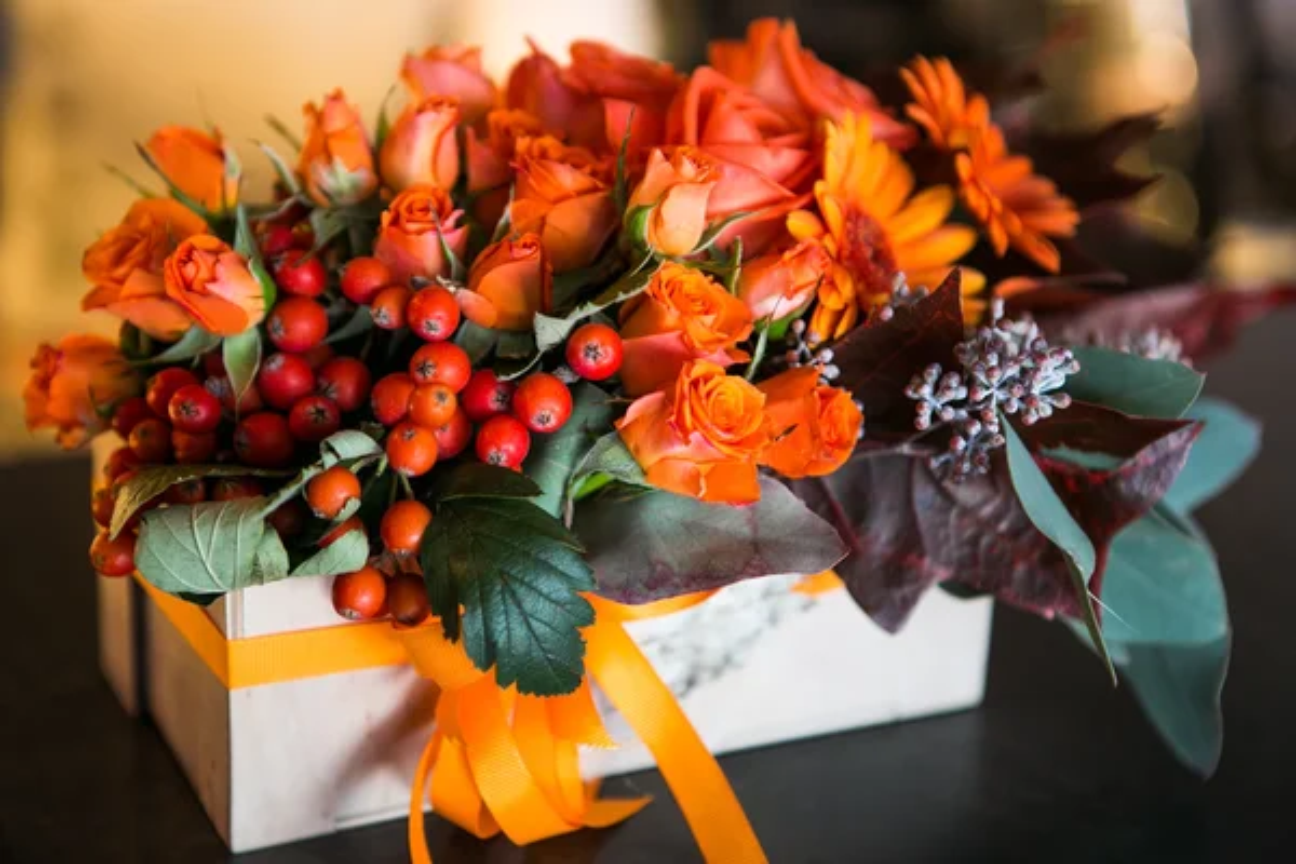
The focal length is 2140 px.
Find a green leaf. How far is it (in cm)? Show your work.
Position in the image: (700, 543)
Opposite edges: (586, 545), (839, 536)
Size in the image = sqrt((839 - 586)^2 + (545 - 536)^2) = 253 px
Real size: about 6.8 cm
Depth = focal length * real size / size in the image = 2140 * 6.8 / 253 = 57.5 cm
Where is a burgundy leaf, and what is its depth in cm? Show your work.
Position in the image: (936, 538)
Opposite edges: (793, 487), (1070, 577)
Size in the image = sqrt((1070 - 793)^2 + (577 - 487)^2) = 291 px
Real size: about 8.4 cm
Depth = focal length * real size / size in the image = 2140 * 8.4 / 291 = 61.8 cm
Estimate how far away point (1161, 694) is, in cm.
65.5
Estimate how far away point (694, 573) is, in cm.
56.9
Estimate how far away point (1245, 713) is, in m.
0.683
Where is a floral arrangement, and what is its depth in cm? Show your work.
Position in the image: (657, 366)
Opposite edges: (44, 348), (1253, 426)
Size in the image = sqrt((1253 - 44)^2 + (426 - 348)^2) = 1212 px
Real size: about 33.2 cm
Depth = focal length * real size / size in the image = 2140 * 33.2 / 1212 = 58.6 cm
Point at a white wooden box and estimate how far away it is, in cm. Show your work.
Position in the image: (385, 713)
Opposite edges: (132, 707), (981, 655)
Size in the image = sqrt((981 - 132)^2 + (707 - 655)^2) = 851 px
Real size: about 24.8 cm
Depth = focal length * real size / size in the image = 2140 * 24.8 / 851 = 62.4 cm
